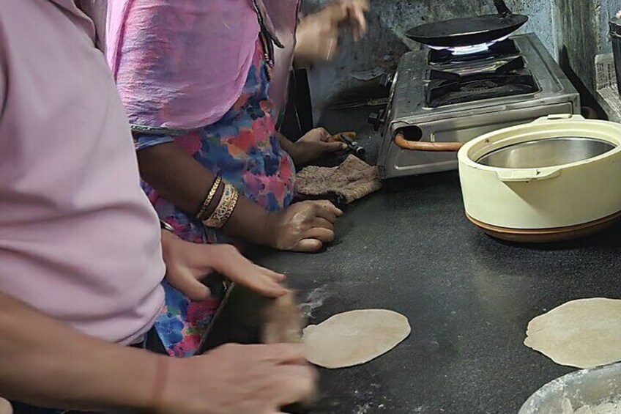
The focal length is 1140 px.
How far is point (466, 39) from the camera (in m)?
2.014
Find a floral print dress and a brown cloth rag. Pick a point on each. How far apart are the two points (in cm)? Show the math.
Floral print dress: pixel (235, 166), depth ≈ 164.8 cm
Brown cloth rag: pixel (338, 181), depth ≈ 185.7 cm
Gap in the image plane ≈ 15.5 cm
Depth gap = 185.7 - 164.8 = 20.9 cm
Distance = √(gap in the image plane² + depth gap²) = √(15.5² + 20.9²) = 26.0 cm
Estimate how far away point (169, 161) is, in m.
1.559
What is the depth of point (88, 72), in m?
1.185
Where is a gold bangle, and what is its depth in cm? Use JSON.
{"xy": [209, 198], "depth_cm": 158.8}
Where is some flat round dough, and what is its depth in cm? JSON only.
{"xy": [354, 337], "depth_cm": 138.6}
